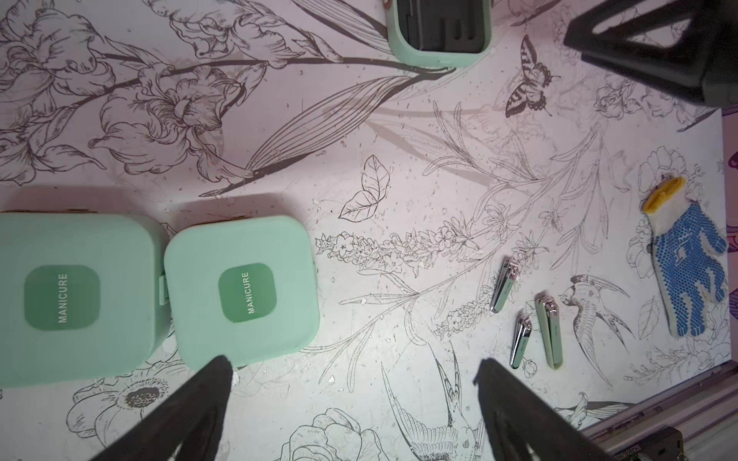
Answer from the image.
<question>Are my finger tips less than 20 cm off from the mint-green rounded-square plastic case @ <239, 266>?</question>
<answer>Yes</answer>
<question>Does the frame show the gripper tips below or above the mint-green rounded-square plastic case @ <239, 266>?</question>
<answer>Below</answer>
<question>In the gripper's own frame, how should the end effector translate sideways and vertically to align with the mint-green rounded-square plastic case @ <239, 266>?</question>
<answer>Left: 9.0 cm and down: 2.7 cm</answer>
